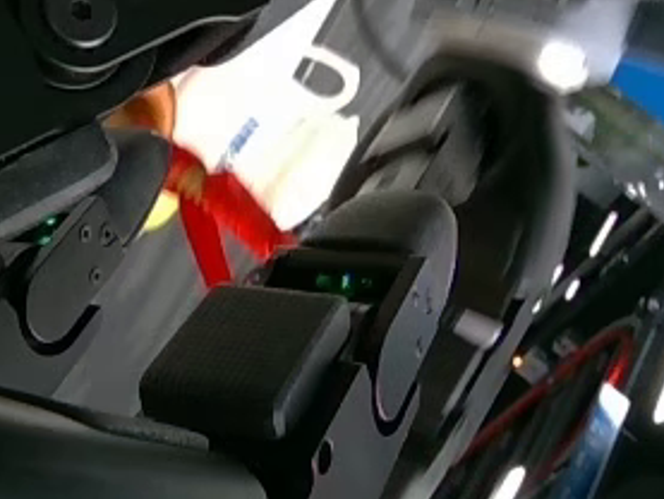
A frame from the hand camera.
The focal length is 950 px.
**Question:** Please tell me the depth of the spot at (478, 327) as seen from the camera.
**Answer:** 0.350 meters

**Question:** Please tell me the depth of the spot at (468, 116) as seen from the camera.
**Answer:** 0.353 meters

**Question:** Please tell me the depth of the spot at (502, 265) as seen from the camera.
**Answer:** 0.349 meters

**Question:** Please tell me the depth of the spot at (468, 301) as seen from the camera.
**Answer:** 0.353 meters

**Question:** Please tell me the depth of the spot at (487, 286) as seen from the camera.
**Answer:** 0.350 meters

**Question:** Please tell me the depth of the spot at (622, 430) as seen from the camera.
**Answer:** 4.468 meters

